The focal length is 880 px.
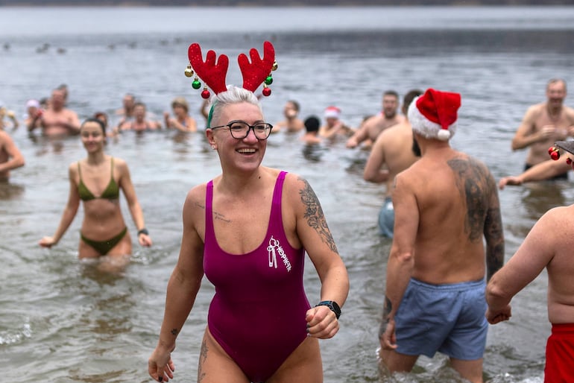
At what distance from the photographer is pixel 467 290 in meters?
5.36

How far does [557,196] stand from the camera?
1258cm

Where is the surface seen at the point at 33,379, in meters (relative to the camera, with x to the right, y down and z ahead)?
(-1.88, 1.40, 6.35)

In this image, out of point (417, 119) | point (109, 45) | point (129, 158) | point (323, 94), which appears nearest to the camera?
point (417, 119)

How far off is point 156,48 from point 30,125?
48970 millimetres

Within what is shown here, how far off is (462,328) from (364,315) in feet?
7.96

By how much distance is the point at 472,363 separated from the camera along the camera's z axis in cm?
559

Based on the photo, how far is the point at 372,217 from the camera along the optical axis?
11.6m

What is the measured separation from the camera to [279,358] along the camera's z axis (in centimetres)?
388

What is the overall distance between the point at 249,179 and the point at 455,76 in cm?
3600

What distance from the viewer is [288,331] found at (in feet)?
12.6

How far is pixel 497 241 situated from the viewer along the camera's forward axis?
548 centimetres

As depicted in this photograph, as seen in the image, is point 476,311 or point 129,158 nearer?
point 476,311

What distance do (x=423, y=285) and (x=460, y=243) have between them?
336 millimetres

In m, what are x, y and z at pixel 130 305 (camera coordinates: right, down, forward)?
(-1.45, 1.06, 8.04)

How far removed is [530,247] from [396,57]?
48.8 meters

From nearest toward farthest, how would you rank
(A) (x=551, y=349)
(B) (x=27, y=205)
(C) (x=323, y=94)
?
(A) (x=551, y=349) → (B) (x=27, y=205) → (C) (x=323, y=94)

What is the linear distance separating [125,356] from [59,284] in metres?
2.06

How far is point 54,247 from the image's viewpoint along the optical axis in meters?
10.0

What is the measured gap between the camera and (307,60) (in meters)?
50.2

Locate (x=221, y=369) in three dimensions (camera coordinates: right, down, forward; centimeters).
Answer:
(-29, 79, 386)

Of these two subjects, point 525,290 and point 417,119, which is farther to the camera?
point 525,290

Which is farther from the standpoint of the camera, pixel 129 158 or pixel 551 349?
pixel 129 158
